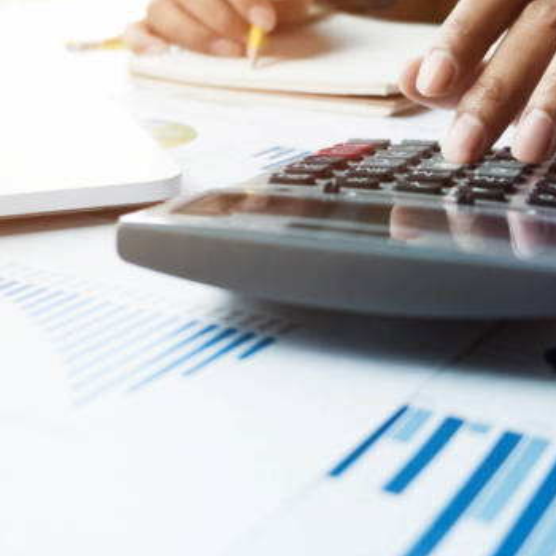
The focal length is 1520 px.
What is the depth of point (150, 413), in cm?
43.3
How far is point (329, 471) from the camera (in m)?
0.414
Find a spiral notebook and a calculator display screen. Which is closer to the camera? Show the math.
Spiral notebook: pixel (308, 67), depth ≈ 71.7 cm
Calculator display screen: pixel (397, 223), depth ≈ 46.8 cm
Compare the depths: 46.8 < 71.7
Closer to the camera: calculator display screen
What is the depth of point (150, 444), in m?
0.423
